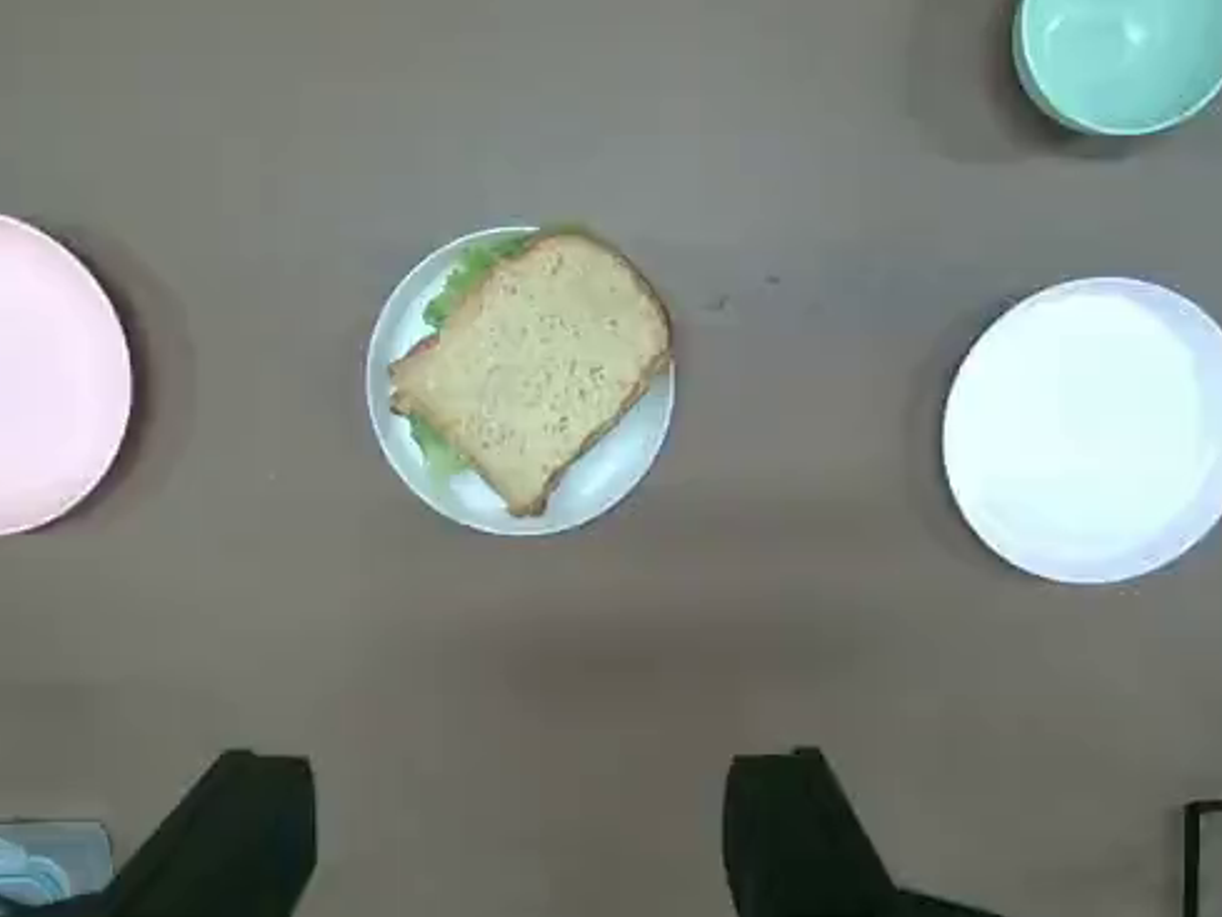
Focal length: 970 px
Would a 10cm slot accommodate the tan toast slice widthwise?
A: No
B: Yes
-> A
Test: the small white plate located at (1098, 406) width greater than 50cm?
A: No
B: Yes
-> A
How far is the small white plate located at (1098, 406) from where the picture was taken?
A: 58.7cm
B: 101.3cm
-> A
At what distance from the camera does the tan toast slice appear?
A: 105.7cm
B: 52.8cm
C: 149.6cm
D: 74.7cm
-> B
